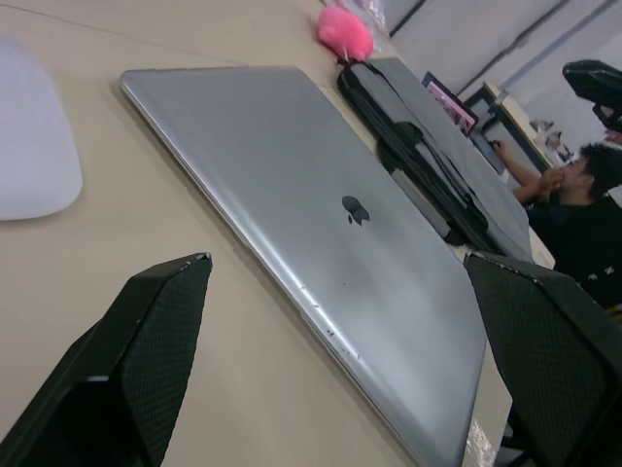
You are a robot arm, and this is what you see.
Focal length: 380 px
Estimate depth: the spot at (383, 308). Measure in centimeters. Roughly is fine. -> ~26 cm
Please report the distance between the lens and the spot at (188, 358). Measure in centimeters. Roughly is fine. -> ~8 cm
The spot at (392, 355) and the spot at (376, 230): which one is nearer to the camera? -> the spot at (392, 355)
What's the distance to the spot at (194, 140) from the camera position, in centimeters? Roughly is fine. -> ~24 cm
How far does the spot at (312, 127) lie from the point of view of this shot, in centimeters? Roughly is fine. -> ~33 cm
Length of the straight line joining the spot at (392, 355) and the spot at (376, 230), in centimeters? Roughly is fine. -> ~10 cm
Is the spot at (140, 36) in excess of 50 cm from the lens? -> no
